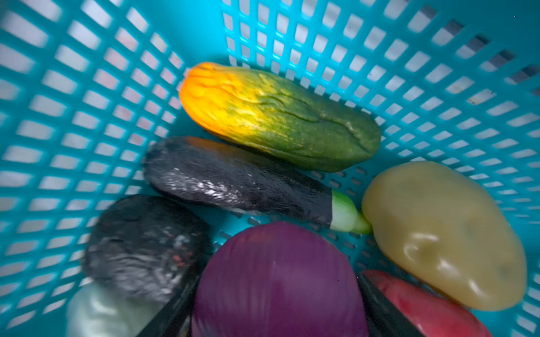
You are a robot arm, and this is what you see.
Please report the distance between the lens and the teal basket.
=> 3.5 inches.
how far is it the purple onion near [278, 271] to the yellow fruit near [443, 233]
=> Looks like 3.9 inches.
What's the camera depth reading for the yellow fruit?
=> 4.0 inches from the camera.
What is the maximum extent of the dark eggplant?
=> 5.3 inches, roughly.
